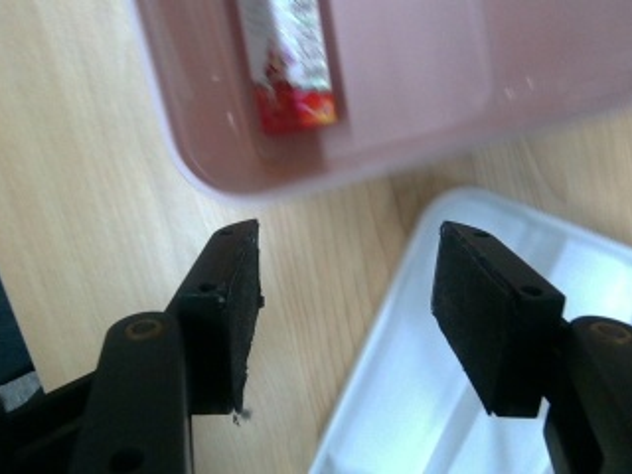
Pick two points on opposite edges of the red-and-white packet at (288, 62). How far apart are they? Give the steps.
True size ≈ 3.9 cm
Edges: (250, 69), (326, 56)
Size in the image = sqrt((326 - 250)^2 + (69 - 56)^2) = 77 px
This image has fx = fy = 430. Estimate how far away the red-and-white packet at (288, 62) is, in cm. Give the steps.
Distance = focal length * true size / size in the image = 430 * 3.9 / 77 = 21.8 cm
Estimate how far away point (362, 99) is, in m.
0.248
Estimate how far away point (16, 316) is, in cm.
27.4
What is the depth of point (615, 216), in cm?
25.8
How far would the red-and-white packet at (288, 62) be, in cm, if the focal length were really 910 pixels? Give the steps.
Distance = focal length * true size / size in the image = 910 * 3.9 / 77 = 46.1 cm
